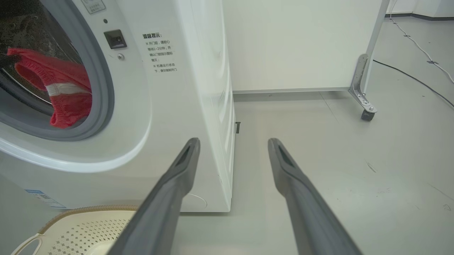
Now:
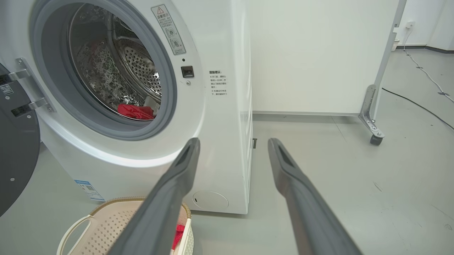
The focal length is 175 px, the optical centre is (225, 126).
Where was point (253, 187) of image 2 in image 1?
[236, 179]
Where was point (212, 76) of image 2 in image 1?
[149, 43]
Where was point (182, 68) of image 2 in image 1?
[106, 34]
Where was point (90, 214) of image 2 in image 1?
[40, 232]
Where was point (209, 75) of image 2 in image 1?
[144, 41]
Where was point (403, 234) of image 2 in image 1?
[401, 220]
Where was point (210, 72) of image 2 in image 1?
[144, 36]
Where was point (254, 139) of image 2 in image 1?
[237, 122]
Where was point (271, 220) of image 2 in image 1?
[258, 215]
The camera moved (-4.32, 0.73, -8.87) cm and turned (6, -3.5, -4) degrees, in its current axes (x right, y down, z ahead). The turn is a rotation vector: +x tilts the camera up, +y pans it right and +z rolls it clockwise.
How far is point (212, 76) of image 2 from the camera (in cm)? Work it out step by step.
Match in image 1: (149, 43)
Lens distortion: small
Corrected for the turn = (149, 43) rotated by (-6, 3.5, 4) degrees = (169, 62)
Shift in x = 169 - 212 = -43 px
Pixels from centre = 169 - 225 = -56 px
Depth = (focal length × move right - pixels from centre × move ahead) / shift = (175 × (-4.32) - (-56) × (-8.87)) / (-43) = (-756 - 496.72) / (-43) = -1252.72 / (-43) = 29.1 cm
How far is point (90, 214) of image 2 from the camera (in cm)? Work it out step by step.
Match in image 1: (40, 232)
Lens distortion: too large to triangulate
Depth by eye ≈ 42.0 cm
